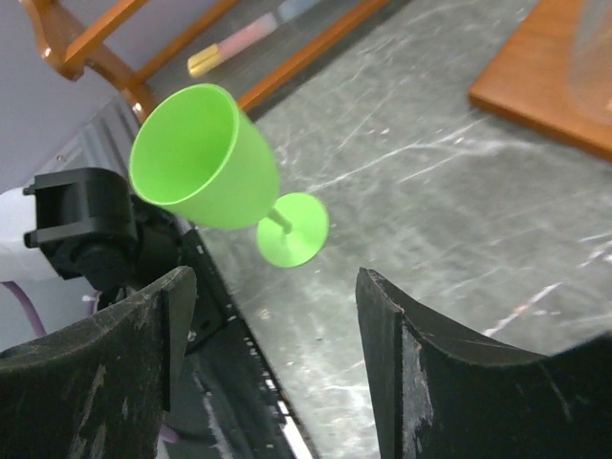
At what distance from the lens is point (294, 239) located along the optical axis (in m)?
0.389

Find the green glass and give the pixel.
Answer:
(204, 172)

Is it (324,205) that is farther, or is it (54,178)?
(324,205)

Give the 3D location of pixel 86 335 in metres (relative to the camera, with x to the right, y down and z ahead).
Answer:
(-0.045, 0.022, 0.084)

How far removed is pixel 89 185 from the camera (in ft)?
1.048

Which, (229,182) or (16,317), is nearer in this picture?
(229,182)

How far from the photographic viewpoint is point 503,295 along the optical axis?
307 mm

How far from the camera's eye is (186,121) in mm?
282

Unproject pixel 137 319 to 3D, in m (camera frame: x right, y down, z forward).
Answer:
(-0.039, 0.021, 0.095)

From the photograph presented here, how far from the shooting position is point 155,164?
277 millimetres

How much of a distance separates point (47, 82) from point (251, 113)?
0.287 m

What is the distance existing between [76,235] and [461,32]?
15.07 inches

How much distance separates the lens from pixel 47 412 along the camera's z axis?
0.059 m

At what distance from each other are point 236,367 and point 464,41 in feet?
1.205

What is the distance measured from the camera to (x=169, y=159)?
0.286 meters

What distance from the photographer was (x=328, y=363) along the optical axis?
339 mm

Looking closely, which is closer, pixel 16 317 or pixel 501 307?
pixel 501 307

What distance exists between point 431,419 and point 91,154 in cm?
59.6
